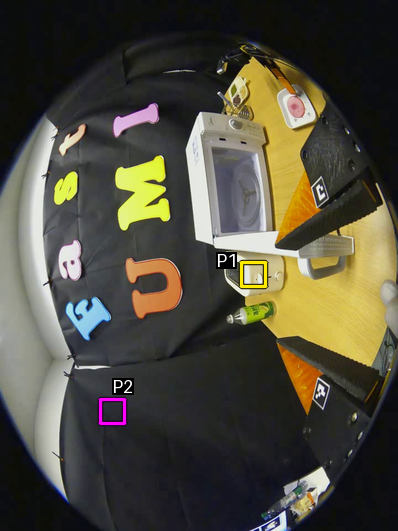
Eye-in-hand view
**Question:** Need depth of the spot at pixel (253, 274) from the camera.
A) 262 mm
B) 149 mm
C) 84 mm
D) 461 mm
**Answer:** D

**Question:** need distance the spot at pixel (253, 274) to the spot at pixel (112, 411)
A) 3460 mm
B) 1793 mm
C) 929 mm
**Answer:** C

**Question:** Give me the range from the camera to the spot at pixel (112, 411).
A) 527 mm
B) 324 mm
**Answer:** A

